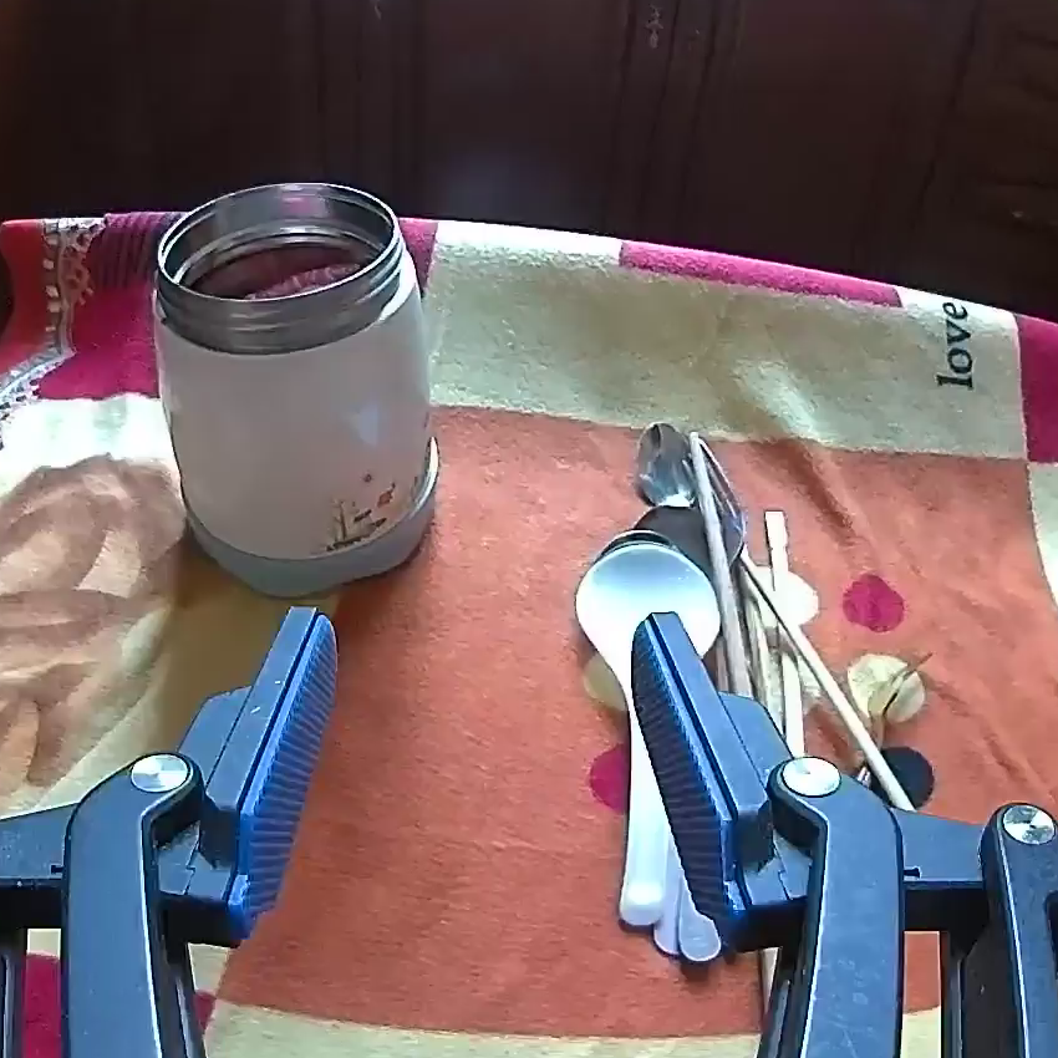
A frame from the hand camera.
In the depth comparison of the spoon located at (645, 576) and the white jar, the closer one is the white jar.
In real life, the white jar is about 15 cm long.
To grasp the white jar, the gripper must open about 9 cm.
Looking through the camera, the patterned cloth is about 18 cm away.
